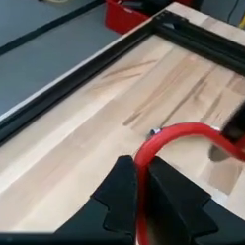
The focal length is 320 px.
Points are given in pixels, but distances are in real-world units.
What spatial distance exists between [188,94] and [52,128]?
248 millimetres

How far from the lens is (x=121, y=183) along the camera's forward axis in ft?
0.27

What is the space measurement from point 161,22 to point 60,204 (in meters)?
0.48

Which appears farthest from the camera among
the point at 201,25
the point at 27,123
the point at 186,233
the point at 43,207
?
the point at 201,25

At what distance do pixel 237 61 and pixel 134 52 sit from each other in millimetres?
202

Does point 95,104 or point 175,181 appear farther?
point 95,104

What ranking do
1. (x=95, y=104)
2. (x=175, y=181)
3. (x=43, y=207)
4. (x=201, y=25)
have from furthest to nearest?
(x=201, y=25) → (x=95, y=104) → (x=43, y=207) → (x=175, y=181)

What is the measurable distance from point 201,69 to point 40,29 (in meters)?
1.81

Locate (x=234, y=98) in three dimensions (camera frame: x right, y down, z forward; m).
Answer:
(0.197, -0.043, 0.577)

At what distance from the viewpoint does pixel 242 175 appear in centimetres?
45.4

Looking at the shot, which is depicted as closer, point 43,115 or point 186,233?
point 186,233

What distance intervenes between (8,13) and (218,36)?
6.541 ft

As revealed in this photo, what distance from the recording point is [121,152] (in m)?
0.45

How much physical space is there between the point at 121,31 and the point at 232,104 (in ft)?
6.17

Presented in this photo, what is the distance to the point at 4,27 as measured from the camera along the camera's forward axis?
7.007ft

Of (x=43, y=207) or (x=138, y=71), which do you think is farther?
(x=138, y=71)

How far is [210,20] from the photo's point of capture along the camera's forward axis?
778mm

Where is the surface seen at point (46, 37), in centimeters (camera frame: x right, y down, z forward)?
(-51.4, -58.0, 212.9)

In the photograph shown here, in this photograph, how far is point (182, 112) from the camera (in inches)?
20.78

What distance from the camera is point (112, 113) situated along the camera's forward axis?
498 millimetres

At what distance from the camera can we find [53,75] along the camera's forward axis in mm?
1843

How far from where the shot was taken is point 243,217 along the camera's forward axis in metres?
0.41

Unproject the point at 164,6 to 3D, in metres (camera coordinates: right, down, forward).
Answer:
(0.308, -0.860, 2.371)
